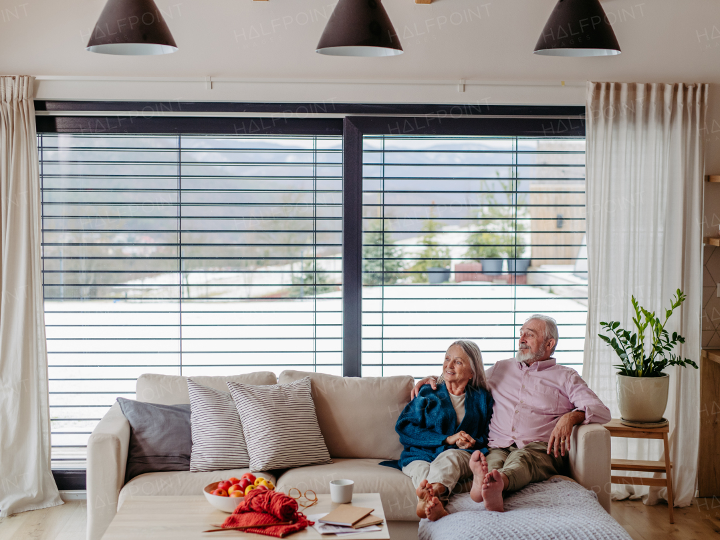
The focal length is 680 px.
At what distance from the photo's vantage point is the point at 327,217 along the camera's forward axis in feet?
13.5

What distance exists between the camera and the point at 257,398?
3.37m

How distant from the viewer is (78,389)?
4121 mm

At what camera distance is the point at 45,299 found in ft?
13.5

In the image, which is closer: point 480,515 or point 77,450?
point 480,515

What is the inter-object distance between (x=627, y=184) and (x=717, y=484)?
1.88 m

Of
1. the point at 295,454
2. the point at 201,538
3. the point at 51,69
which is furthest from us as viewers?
the point at 51,69

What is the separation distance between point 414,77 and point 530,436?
211 centimetres

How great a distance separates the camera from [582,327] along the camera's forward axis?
4121mm

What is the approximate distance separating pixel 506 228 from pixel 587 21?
5.75 feet

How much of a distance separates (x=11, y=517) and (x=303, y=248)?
2.18 meters

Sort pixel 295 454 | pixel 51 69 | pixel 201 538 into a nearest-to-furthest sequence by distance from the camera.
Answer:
1. pixel 201 538
2. pixel 295 454
3. pixel 51 69

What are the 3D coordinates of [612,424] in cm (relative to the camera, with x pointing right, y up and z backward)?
(137, -84, -365)

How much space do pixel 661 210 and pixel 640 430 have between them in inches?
50.0

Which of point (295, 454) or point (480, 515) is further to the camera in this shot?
point (295, 454)

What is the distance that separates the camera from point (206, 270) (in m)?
4.11

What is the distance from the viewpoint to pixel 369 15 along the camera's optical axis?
2.35 m

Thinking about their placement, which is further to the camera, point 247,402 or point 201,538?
point 247,402

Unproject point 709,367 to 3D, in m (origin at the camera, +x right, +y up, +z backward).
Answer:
(2.08, -0.58, -3.99)

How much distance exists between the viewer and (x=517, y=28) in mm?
3949

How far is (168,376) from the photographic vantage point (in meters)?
3.61

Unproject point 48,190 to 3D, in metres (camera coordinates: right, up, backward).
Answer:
(-1.83, 0.47, -4.08)

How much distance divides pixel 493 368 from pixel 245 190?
1.78 metres
